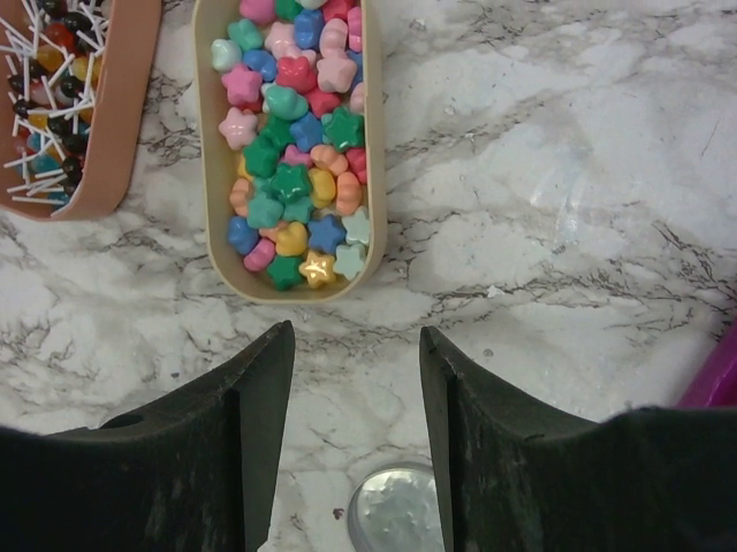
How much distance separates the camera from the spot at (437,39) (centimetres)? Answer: About 26.0 centimetres from the camera.
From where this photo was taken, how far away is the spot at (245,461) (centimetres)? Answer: About 9.6 centimetres.
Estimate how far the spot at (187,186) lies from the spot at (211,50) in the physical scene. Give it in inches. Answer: Estimated: 3.7 inches.
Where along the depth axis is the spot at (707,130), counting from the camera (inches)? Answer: The spot at (707,130) sits about 9.1 inches away.
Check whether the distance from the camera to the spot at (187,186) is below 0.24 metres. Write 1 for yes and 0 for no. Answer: 0
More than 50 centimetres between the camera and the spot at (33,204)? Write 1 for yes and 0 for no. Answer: 0
